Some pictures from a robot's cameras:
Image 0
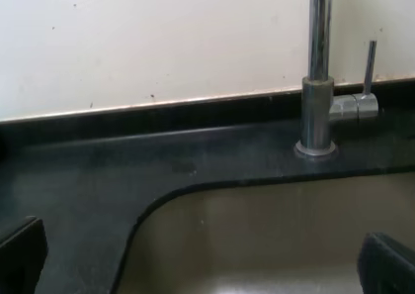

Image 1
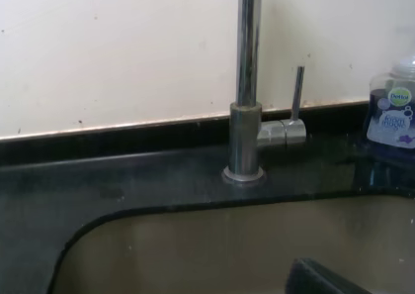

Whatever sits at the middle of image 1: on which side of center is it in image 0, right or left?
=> Right
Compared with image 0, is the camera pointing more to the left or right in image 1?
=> Right
